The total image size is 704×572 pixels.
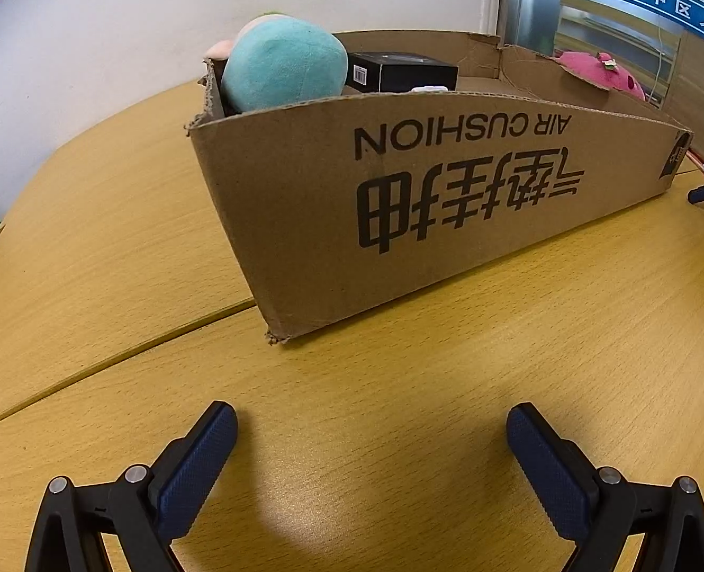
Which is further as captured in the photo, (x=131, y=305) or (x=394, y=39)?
(x=394, y=39)

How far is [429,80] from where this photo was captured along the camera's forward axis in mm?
277

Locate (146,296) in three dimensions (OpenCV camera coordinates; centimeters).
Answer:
(-11.4, 0.4, 15.5)

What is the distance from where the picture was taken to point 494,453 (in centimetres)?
9.8

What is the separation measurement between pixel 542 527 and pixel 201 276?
192mm

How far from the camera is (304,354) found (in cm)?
13.0

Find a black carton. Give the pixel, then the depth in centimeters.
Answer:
(403, 71), 26.4 centimeters

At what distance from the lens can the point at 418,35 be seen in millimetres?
327

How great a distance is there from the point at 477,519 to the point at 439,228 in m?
0.104

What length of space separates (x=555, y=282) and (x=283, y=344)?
5.47 inches

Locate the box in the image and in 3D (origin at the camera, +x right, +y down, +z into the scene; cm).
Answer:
(429, 184), at (2.3, -3.1, 9.2)

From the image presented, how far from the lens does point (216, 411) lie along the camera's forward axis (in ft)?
0.313

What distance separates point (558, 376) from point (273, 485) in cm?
12.2

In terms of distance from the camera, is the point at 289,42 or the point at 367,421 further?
the point at 289,42

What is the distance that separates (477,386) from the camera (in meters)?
0.116

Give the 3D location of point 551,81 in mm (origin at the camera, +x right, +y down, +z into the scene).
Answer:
(274, -299, 328)

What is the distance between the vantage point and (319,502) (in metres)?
0.091

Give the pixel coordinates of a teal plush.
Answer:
(283, 64)

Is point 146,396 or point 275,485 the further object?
point 146,396

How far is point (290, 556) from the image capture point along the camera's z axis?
0.078m
